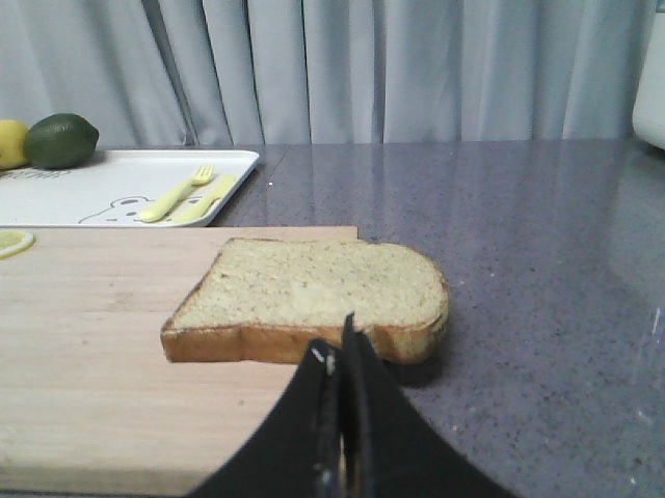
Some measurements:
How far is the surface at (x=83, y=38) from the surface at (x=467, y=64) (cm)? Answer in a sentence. From the surface at (x=83, y=38) to the surface at (x=467, y=64) it is 53.1 cm.
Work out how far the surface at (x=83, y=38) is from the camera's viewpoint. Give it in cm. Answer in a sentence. The camera sees the surface at (x=83, y=38) at a depth of 71.9 cm.
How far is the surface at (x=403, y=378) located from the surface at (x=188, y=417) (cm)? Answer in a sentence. The estimated distance from the surface at (x=188, y=417) to the surface at (x=403, y=378) is 10.8 cm.
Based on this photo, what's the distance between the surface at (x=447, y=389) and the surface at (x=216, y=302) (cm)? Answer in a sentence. As the crow flies, the surface at (x=447, y=389) to the surface at (x=216, y=302) is 12.6 cm.
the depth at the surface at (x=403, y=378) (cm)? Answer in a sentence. The camera is separated from the surface at (x=403, y=378) by 26.3 cm.
